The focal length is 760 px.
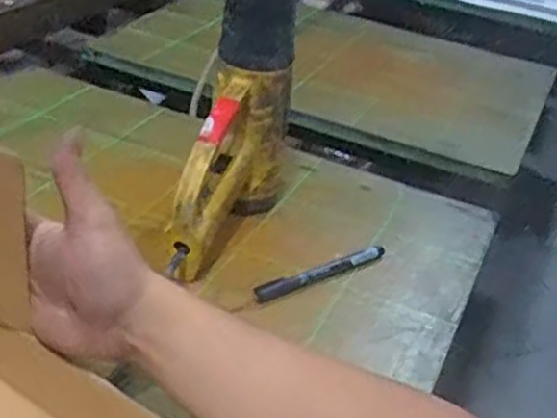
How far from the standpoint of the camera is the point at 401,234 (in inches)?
28.36

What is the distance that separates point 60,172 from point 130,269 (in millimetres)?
61

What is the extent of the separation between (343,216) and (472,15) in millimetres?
1278

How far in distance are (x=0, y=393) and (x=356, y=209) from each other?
1.290 feet

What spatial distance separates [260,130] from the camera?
2.237ft

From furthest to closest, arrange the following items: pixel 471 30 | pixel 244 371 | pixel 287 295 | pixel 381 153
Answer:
pixel 471 30 → pixel 381 153 → pixel 287 295 → pixel 244 371

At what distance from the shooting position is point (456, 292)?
0.679m

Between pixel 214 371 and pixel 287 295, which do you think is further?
pixel 287 295

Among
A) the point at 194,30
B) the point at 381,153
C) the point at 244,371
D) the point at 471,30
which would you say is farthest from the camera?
the point at 471,30

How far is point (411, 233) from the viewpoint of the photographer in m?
0.717

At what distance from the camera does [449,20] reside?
1.939m

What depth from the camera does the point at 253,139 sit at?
68.3cm

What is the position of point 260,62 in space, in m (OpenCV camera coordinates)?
(-0.016, -0.128, 0.657)

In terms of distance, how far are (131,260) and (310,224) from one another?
35.2 cm

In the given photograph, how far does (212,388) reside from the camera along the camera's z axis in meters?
0.386

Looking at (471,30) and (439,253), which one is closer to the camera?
(439,253)

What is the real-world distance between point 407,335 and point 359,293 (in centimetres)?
5.8

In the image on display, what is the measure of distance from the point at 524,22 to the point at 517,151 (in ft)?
2.402

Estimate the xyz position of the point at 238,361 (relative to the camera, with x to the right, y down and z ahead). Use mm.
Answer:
(-20, 77, 386)

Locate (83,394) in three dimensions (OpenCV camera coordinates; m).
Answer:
(-0.120, 0.114, 0.470)

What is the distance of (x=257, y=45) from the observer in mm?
651

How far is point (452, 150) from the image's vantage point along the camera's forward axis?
1289 millimetres
